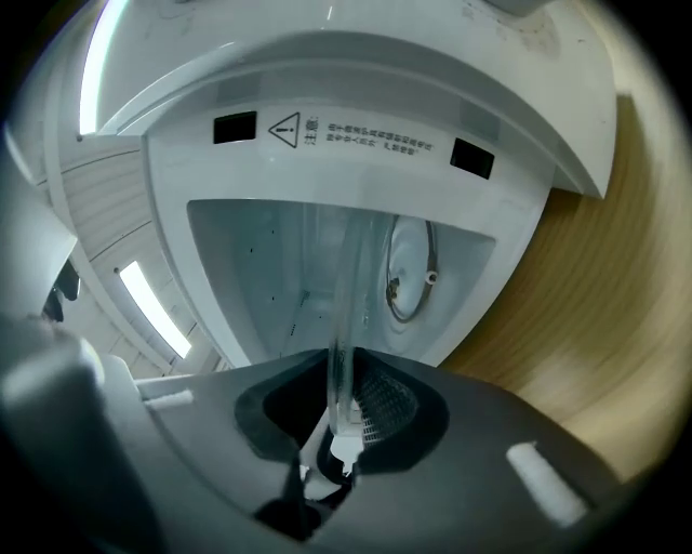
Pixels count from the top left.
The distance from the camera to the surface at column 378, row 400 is 75 mm.
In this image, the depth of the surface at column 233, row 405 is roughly 39 mm.
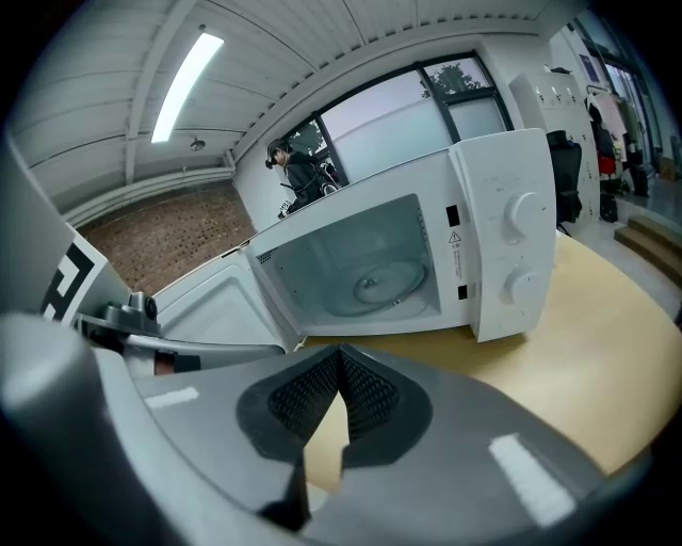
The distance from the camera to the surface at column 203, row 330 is 186 mm.
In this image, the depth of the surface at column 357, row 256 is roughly 486 mm.
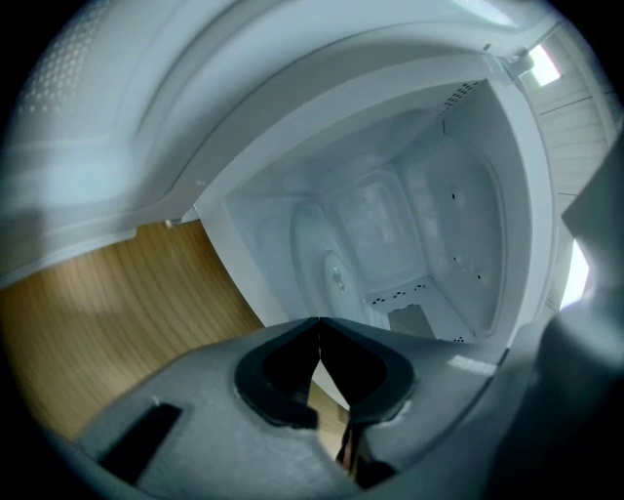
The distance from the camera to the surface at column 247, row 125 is 46 mm.
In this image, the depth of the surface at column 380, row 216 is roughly 287 mm.
